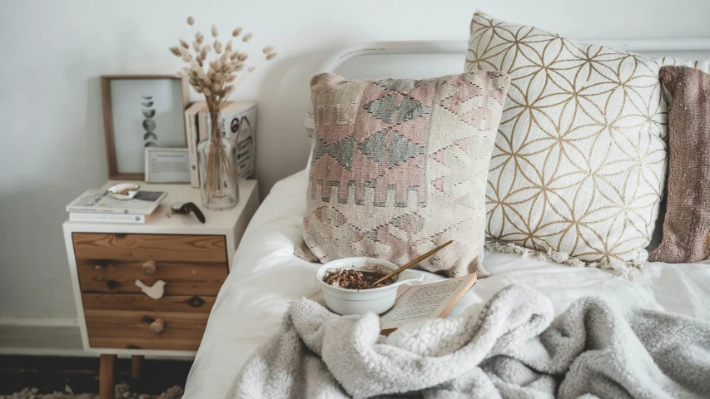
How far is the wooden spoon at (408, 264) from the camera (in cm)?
91.8
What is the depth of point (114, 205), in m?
1.374
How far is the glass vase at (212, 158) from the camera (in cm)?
142.3
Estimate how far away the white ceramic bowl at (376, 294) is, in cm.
83.9
